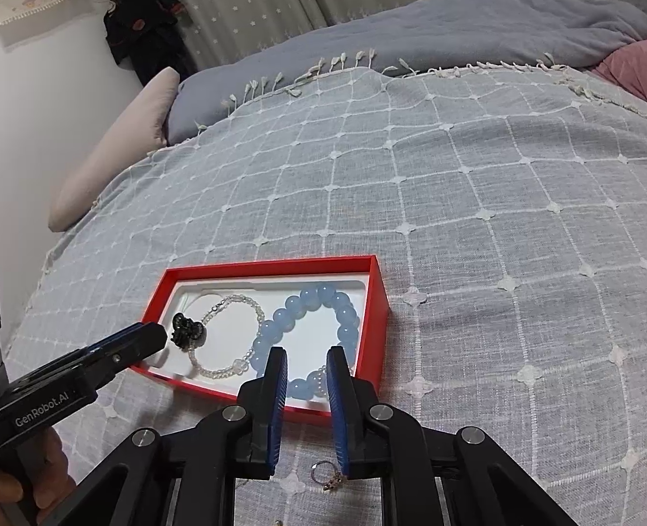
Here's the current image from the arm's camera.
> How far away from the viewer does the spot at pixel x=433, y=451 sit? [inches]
Roughly 2.4 in.
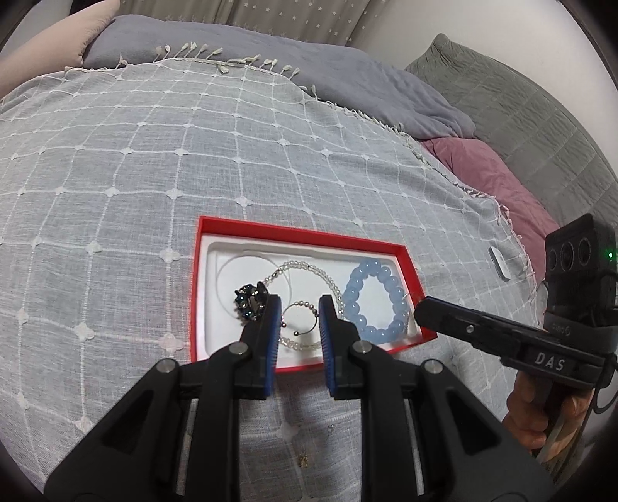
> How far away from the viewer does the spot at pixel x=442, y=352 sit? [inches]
Roughly 8.6 in.
